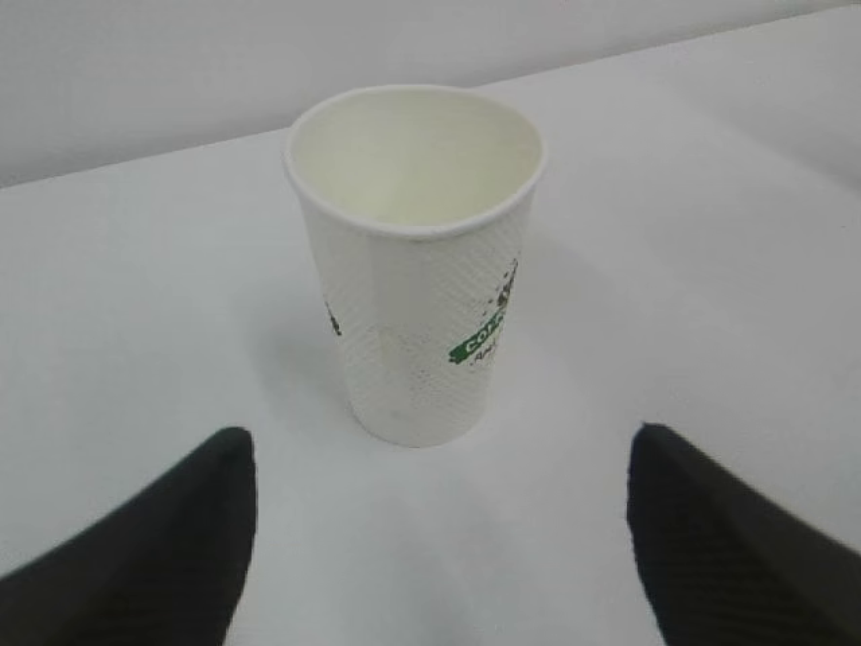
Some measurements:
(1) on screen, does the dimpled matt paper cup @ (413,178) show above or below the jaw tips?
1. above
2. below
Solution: 1
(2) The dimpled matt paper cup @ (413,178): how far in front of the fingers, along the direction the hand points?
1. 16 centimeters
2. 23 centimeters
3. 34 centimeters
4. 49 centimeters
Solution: 1
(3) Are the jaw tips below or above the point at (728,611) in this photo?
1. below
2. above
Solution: 2
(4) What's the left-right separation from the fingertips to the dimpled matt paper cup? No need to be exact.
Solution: Left 1 centimeter
